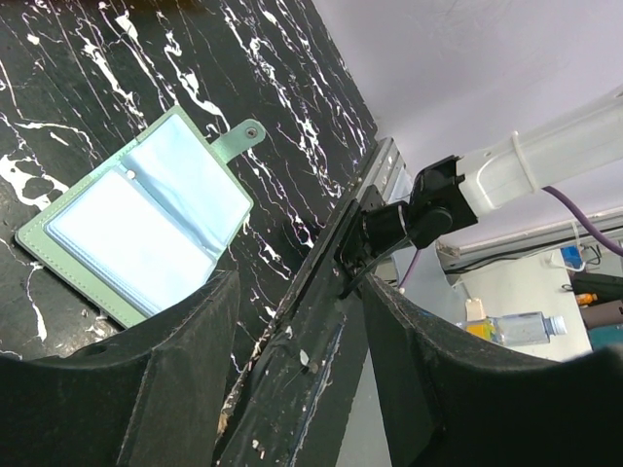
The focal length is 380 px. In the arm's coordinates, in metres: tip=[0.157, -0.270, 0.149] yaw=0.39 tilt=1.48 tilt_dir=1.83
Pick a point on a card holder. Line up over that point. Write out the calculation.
Card holder: at (137, 235)
Going straight down, the gripper lands at: (115, 339)
Offset right in the image ≈ -0.009 m (measured in the arm's xy plane; from this camera angle, the point appears right of the landing spot)
Offset up in the image ≈ 0.061 m
Image right, in the arm's axes = (cos(yaw), sin(yaw)) = (cos(0.39), sin(0.39)) = (0.925, 0.380)
Image up, in the arm's axes = (-sin(yaw), cos(yaw)) = (-0.380, 0.925)
Move = offset right × image right + offset up × image up = -0.009 × (0.925, 0.380) + 0.061 × (-0.380, 0.925) = (-0.032, 0.053) m
Target = tip + move = (0.157, -0.270) + (-0.032, 0.053) = (0.125, -0.217) m
Length of the move = √((-0.032)² + 0.053²) = 0.062 m
Lined up already (within 0.02 m)? 0.062 ≥ 0.02, so no
